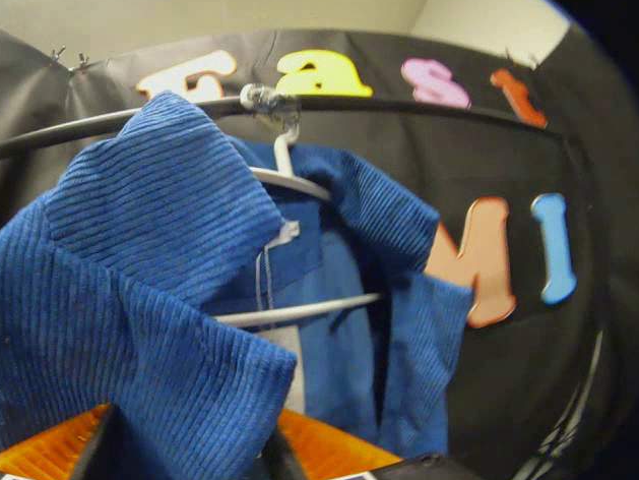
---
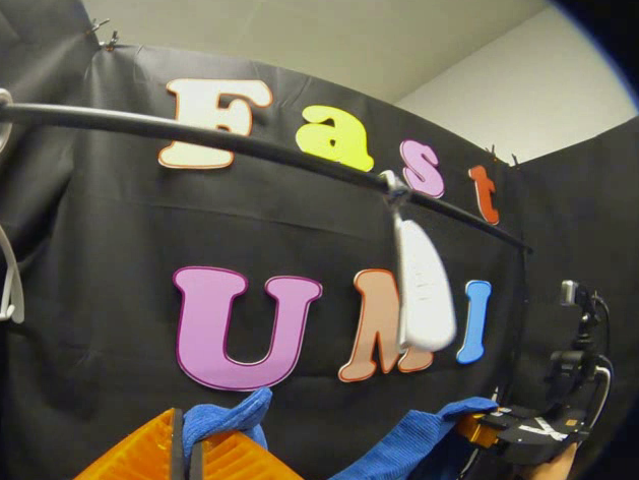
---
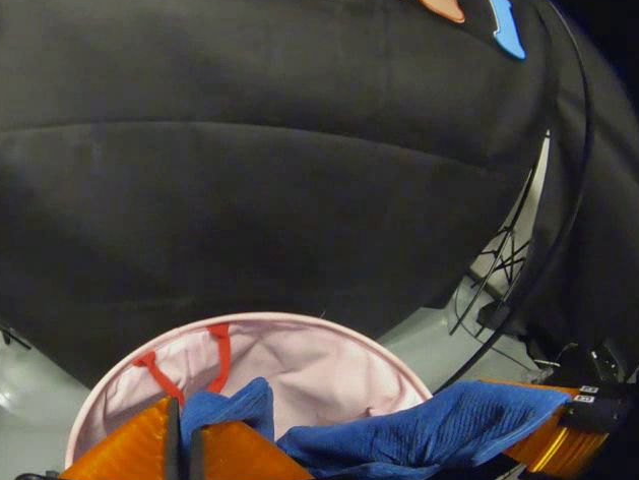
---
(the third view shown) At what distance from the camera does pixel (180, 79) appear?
36.3 centimetres.
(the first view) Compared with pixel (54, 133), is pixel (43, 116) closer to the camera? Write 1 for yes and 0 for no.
0
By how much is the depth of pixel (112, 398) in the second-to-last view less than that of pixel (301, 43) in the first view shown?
29.5 centimetres.
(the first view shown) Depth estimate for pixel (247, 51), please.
72.3 centimetres.
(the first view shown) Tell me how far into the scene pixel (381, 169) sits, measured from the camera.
66.6 centimetres.
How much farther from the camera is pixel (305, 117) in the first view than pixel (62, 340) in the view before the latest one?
25.1 centimetres.
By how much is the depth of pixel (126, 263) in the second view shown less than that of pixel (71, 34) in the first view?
51.0 centimetres.
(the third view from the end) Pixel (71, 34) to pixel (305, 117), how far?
160.5 centimetres.
